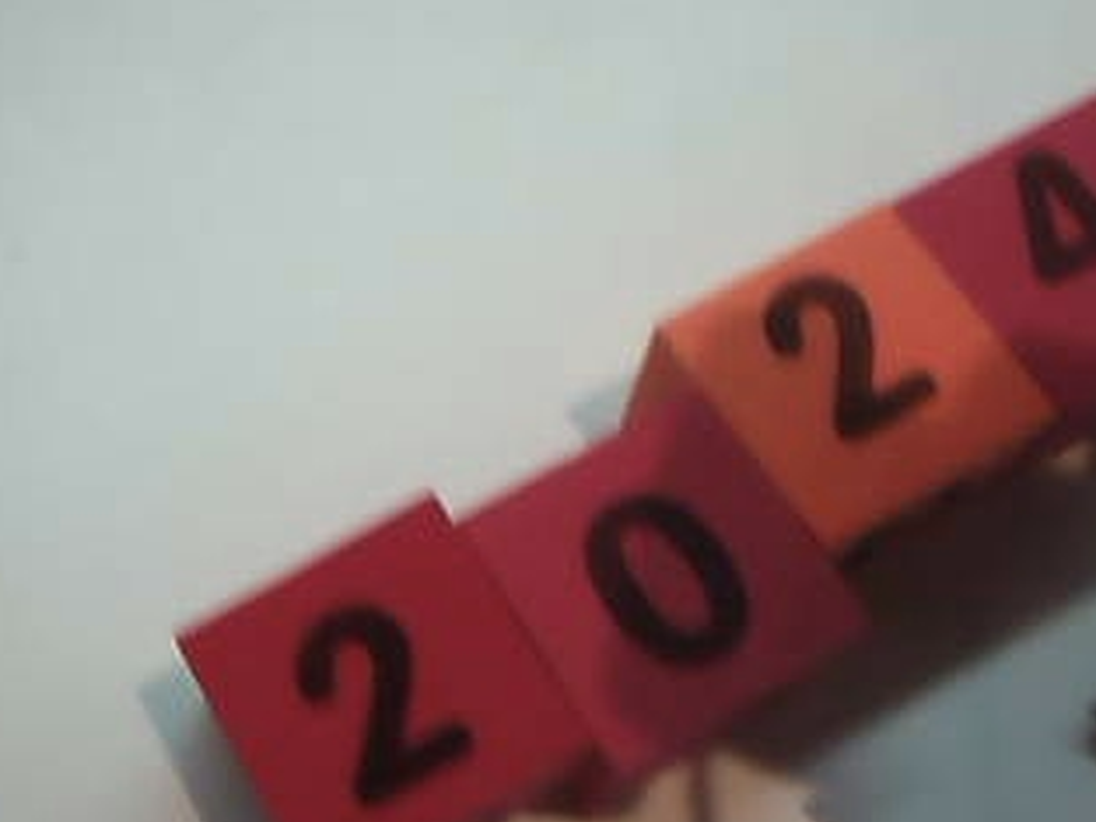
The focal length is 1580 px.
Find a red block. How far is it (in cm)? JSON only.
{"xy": [390, 708], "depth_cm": 25.6}
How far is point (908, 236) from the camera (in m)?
0.292
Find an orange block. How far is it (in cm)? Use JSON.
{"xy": [849, 362], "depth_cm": 28.1}
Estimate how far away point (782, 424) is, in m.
0.276
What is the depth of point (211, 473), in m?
0.328
